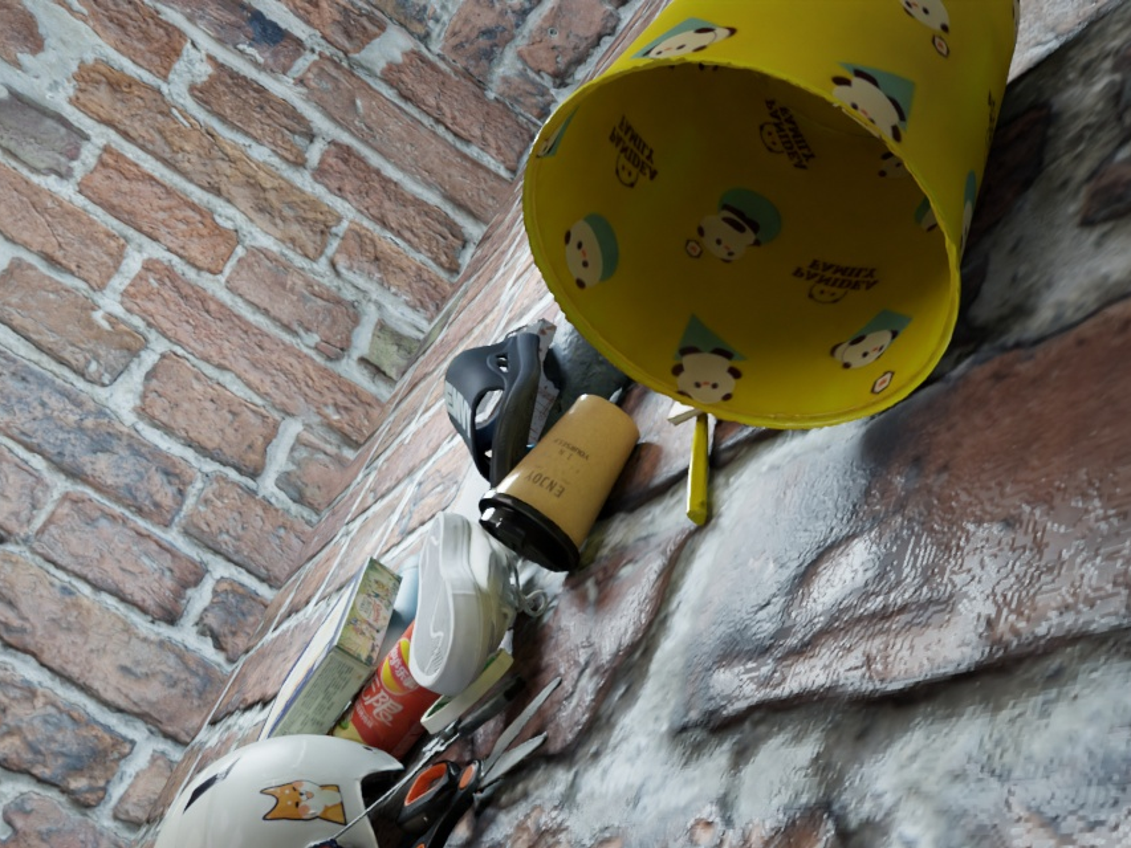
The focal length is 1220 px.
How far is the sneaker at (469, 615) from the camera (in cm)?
97.7
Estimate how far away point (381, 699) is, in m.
1.032
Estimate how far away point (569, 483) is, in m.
0.922
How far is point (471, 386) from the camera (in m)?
1.048
